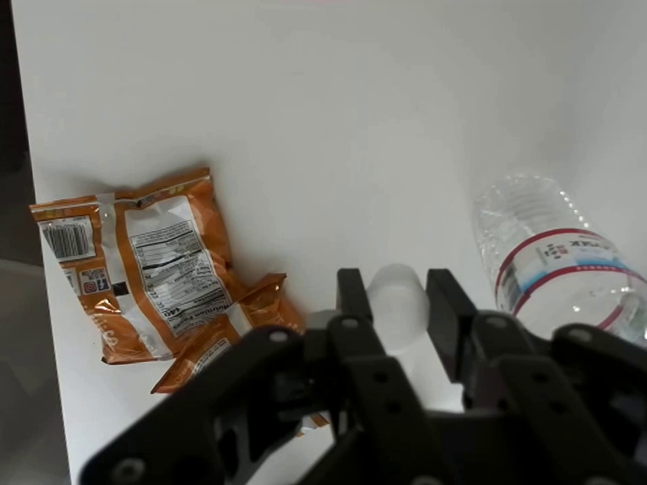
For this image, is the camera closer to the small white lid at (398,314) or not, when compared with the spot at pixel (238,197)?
yes
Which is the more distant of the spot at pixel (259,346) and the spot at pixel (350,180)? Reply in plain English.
The spot at pixel (350,180) is further.
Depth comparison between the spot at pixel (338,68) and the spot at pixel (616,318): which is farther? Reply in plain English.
The spot at pixel (338,68) lies farther out.
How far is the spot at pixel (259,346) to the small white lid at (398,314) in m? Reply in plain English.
approx 0.066 metres
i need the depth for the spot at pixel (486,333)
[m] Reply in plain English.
Around 0.124 metres.
